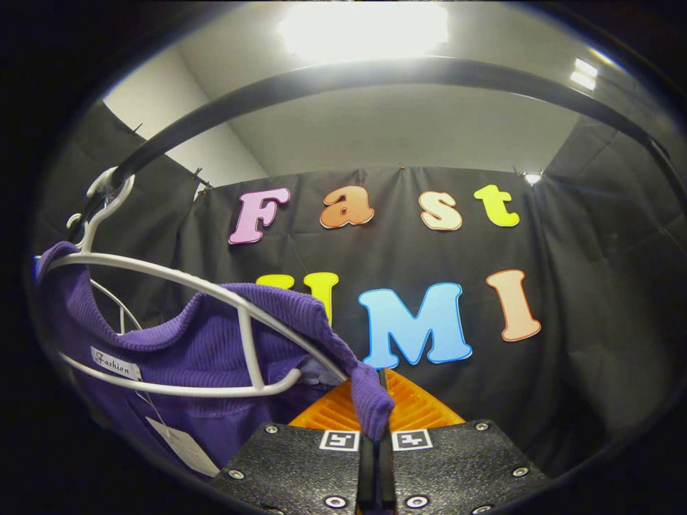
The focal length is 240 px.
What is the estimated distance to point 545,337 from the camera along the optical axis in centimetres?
53.5

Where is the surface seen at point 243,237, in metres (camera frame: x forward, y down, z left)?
(0.965, -0.105, 0.454)

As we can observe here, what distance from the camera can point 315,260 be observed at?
90.5 cm

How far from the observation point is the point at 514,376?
1.669 ft

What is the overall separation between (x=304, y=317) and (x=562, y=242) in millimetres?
1023

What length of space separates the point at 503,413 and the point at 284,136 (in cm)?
273.6

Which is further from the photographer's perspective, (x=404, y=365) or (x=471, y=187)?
(x=471, y=187)

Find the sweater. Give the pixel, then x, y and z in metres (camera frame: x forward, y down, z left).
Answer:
[202,350], at (0.122, 0.070, 0.099)

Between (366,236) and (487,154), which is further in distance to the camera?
(487,154)

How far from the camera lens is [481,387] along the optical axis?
1.707 feet

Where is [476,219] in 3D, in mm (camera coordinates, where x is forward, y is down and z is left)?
(852, -193, -563)

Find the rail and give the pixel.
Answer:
(416, 72)

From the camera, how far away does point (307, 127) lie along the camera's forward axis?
187.0 cm

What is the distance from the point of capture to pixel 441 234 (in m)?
0.85

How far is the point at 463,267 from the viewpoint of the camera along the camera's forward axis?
2.490ft

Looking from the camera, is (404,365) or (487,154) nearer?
(404,365)

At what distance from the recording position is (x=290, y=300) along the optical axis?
0.12 metres

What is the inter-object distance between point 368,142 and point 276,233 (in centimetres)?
175.1

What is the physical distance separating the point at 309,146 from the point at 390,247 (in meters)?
1.90
